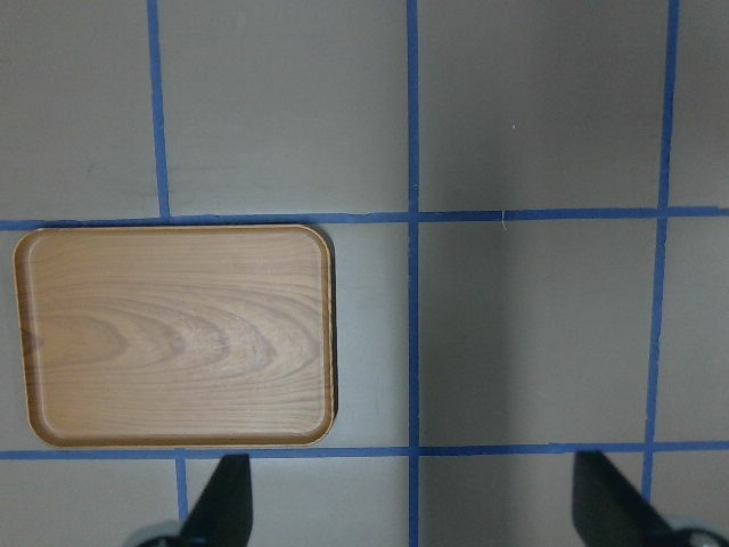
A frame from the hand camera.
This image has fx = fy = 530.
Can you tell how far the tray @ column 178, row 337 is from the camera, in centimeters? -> 52.8 cm.
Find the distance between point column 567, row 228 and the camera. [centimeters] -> 51.3 cm.
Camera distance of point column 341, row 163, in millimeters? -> 507 mm.
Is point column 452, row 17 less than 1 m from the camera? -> Yes.
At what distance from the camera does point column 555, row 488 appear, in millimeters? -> 547 mm.
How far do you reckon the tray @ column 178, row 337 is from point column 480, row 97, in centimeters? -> 37.7 cm.
